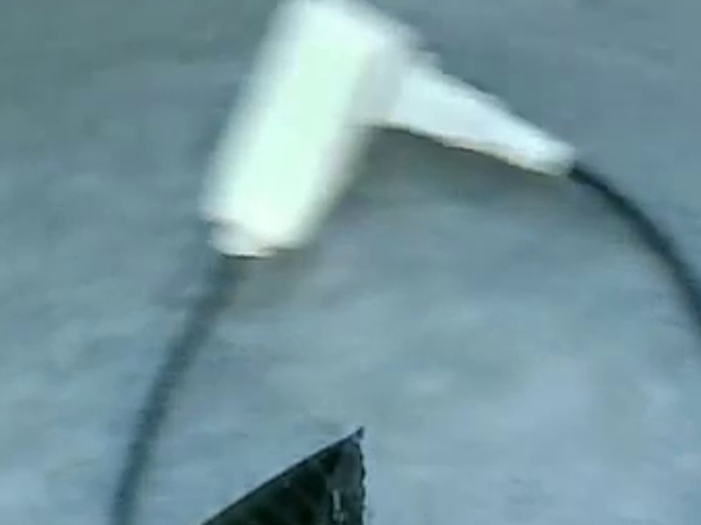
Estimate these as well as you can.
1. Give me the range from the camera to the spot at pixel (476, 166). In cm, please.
21.3cm.
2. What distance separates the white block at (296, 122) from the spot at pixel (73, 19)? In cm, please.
7.5cm.
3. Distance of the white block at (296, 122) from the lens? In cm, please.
18.7cm.
